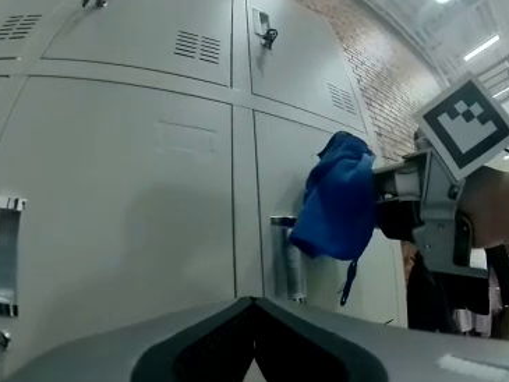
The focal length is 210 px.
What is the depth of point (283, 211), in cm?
25.2
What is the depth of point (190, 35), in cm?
27.2
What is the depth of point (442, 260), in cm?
14.8
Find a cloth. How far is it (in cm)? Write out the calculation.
Pixel: (339, 204)
Edge pixels: (302, 202), (372, 228)
Size in pixels = √((372 − 302)² + (228 − 202)²) = 75 px
Real size ≈ 7.4 cm
Distance = focal length × real size ÷ size in pixels = 210 × 7.4 ÷ 75 = 20.7 cm
